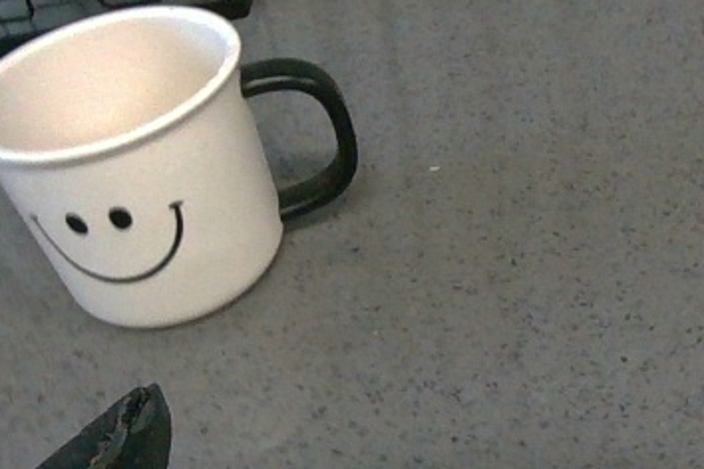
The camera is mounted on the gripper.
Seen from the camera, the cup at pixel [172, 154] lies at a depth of 24.4 cm.
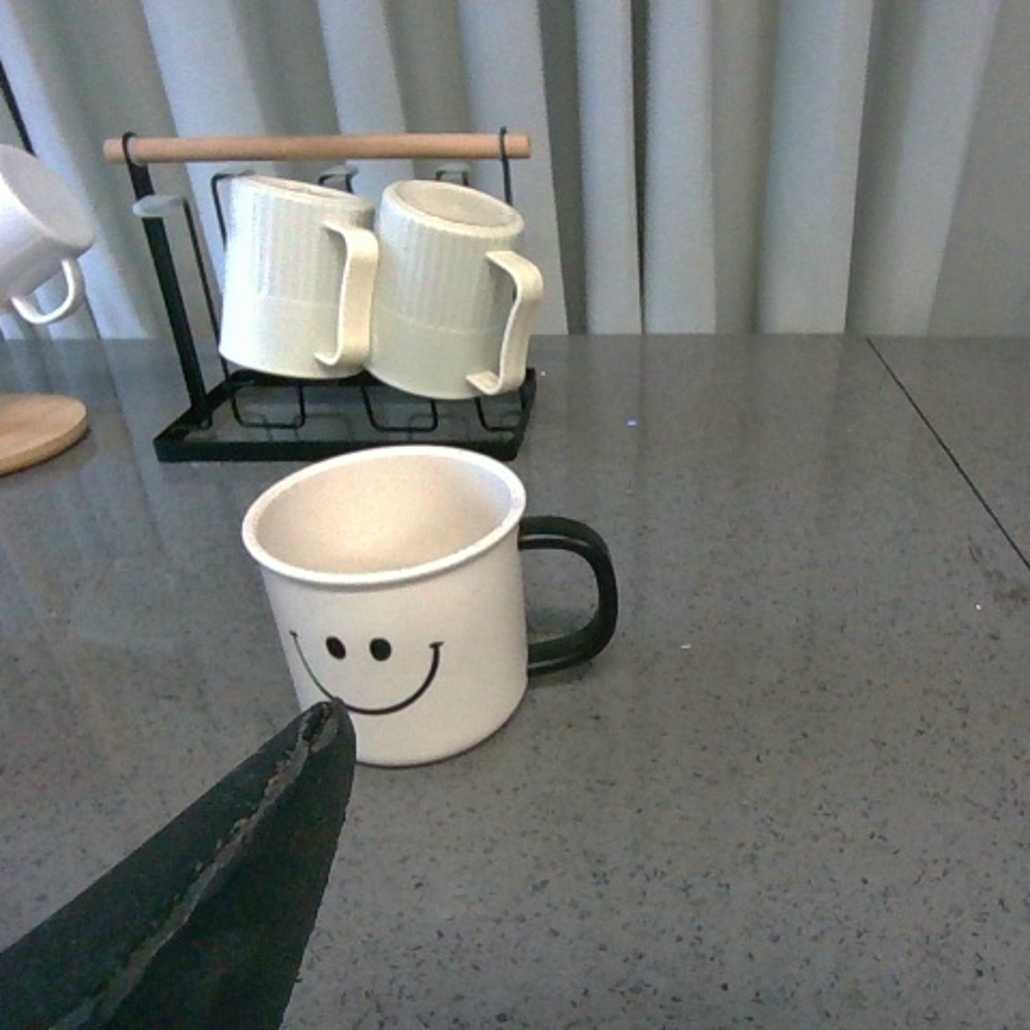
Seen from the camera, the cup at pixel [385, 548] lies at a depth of 33.2 cm.
